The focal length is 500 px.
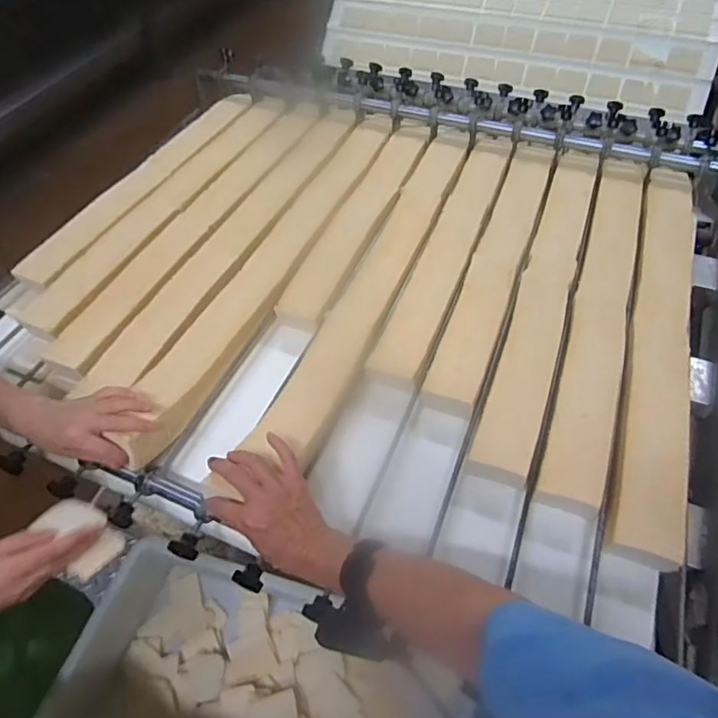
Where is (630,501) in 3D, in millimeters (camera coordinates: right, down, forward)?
(326, 171, 577)

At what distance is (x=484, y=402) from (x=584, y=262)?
0.324m

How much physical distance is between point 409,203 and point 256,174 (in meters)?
0.330

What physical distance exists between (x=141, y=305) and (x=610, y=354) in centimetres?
74.6

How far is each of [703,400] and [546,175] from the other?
505 mm

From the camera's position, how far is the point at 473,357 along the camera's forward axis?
72.0 cm

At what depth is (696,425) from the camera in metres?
0.722

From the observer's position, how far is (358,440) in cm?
71.2

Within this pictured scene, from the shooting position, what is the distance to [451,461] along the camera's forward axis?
67.8cm

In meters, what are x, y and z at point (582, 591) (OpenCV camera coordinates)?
(0.259, 0.266, 0.565)

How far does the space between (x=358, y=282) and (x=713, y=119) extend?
118.2cm

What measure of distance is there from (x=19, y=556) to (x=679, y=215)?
1.065 meters

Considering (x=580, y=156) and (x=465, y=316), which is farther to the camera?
(x=580, y=156)

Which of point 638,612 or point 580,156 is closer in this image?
point 638,612

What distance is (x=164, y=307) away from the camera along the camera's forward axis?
2.843 feet

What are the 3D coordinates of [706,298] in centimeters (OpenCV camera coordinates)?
(62.2, -10.8, 82.4)

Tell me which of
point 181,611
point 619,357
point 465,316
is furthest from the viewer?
point 181,611

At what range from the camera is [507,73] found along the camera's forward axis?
53.49 inches

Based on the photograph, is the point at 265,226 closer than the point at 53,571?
No

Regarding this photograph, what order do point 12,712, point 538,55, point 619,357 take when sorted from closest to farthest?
point 619,357 < point 12,712 < point 538,55

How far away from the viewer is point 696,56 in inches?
46.48

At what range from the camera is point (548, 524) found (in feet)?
2.068

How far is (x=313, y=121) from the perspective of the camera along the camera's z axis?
1.113 metres
